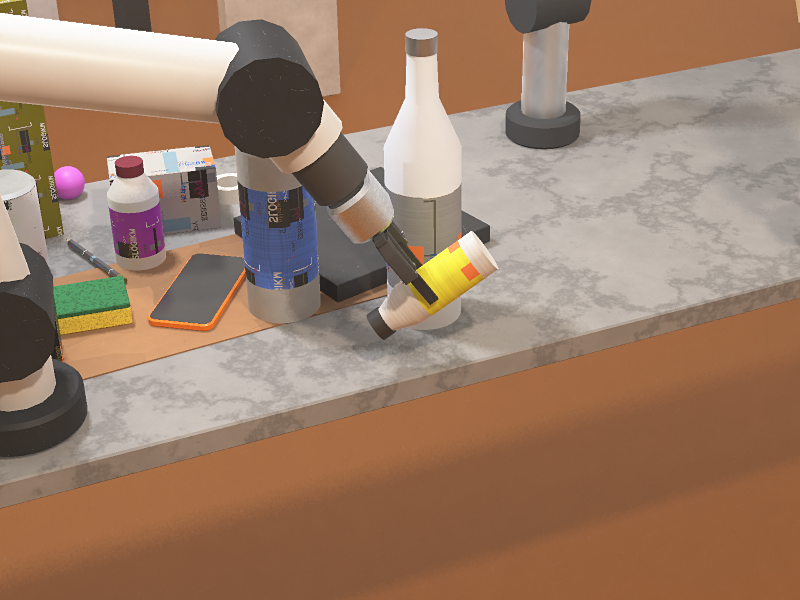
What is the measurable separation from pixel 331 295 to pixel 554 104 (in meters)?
0.48

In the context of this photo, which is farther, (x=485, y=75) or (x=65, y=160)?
(x=485, y=75)

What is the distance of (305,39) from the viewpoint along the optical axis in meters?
3.46

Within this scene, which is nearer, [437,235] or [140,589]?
[437,235]

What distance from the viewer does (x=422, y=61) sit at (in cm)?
127.5

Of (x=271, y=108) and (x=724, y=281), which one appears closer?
(x=271, y=108)

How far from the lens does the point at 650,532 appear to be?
206.2 cm

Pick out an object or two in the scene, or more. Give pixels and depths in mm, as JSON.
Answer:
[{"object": "bottle", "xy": [135, 216], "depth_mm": 1478}, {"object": "ball", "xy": [69, 182], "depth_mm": 1645}]

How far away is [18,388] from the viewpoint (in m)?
1.21

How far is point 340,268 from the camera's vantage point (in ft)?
4.80

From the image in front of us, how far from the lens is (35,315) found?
3.822 feet

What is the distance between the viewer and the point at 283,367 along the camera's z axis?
134.3 centimetres

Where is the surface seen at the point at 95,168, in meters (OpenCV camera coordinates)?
(-0.712, -0.307, 3.206)

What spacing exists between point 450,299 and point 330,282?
0.19 metres

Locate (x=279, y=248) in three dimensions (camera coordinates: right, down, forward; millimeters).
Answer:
(-120, -51, 1365)

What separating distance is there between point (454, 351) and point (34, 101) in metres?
0.48

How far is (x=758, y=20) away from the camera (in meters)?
4.00

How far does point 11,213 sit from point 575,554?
1001 millimetres
